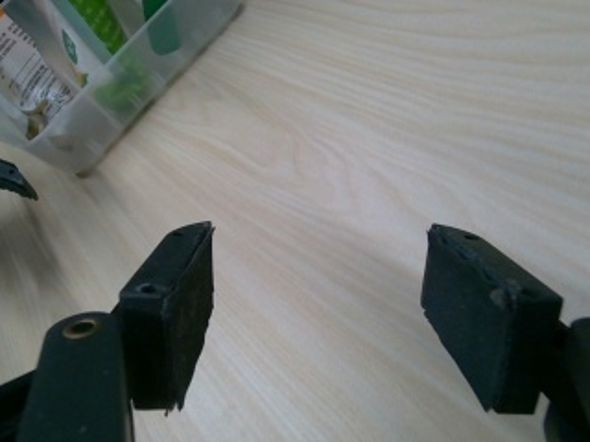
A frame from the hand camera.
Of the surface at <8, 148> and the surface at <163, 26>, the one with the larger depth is the surface at <8, 148>.
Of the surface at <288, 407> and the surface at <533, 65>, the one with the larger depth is the surface at <533, 65>.
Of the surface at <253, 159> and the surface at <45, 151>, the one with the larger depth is the surface at <45, 151>.
